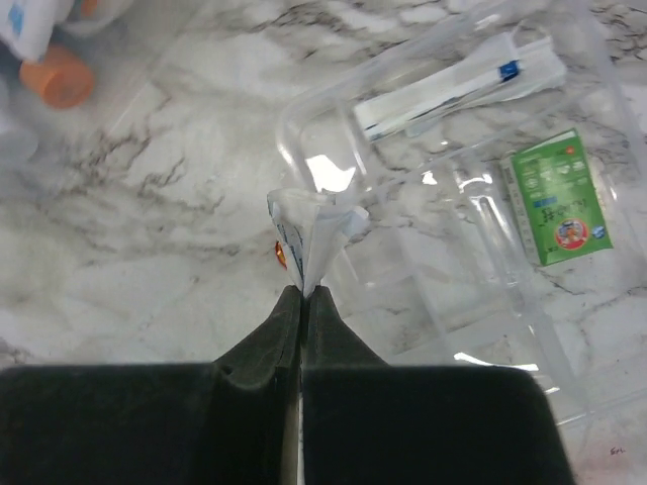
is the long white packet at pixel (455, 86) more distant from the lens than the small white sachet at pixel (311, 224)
yes

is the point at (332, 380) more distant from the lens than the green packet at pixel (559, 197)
no

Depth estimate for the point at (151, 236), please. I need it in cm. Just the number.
23.4

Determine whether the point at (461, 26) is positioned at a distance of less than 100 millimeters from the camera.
no

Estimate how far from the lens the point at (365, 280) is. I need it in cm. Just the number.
22.3

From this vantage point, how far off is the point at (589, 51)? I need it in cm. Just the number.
20.2

